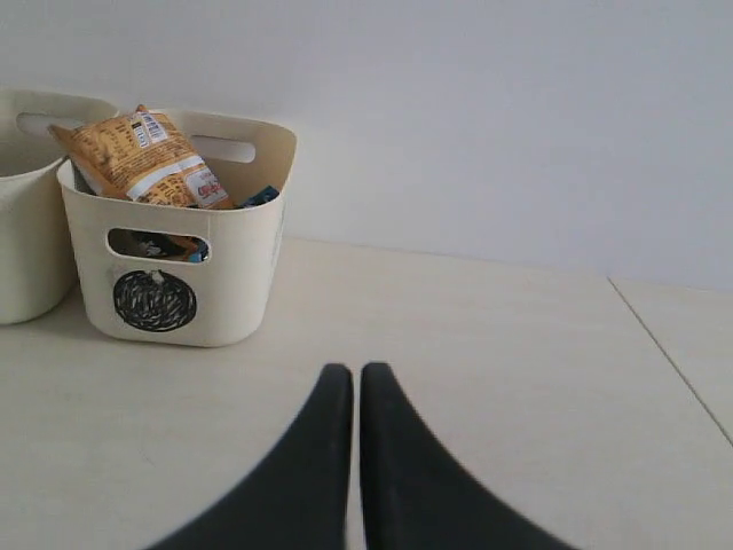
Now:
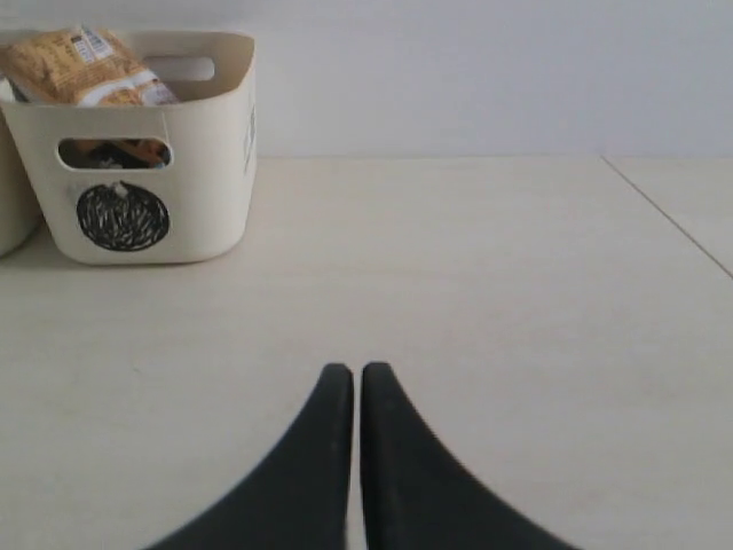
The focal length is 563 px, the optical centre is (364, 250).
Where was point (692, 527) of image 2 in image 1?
out of view
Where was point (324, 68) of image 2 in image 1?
[357, 165]
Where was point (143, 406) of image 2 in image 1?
[152, 500]
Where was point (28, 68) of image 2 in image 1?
[90, 151]
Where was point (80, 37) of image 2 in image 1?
[140, 123]
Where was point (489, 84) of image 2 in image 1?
[510, 197]
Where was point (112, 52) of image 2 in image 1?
[166, 137]
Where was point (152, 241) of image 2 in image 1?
[178, 324]
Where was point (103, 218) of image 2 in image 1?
[136, 299]
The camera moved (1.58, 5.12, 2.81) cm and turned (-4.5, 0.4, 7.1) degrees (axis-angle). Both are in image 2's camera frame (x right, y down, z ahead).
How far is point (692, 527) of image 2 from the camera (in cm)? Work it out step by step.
Match in image 1: out of view, so can't triangulate
Depth by eye ≈ 28.9 cm
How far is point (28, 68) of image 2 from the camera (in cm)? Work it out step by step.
Match in image 1: (90, 151)
Lens distortion: small
Corrected for the turn = (90, 151) rotated by (4.5, -0.4, -7.1) degrees = (68, 140)
Parallax in y = 140 - 68 = 72 px
Pixels from centre = 140 - 250 = -110 px
Depth = (focal length · move down - pixels from centre · move ahead) / parallax = (563 · 5.12 - (-110) · 2.81) / 72 = (2882.56 - (-309.1)) / 72 = 3191.66 / 72 = 44.3 cm
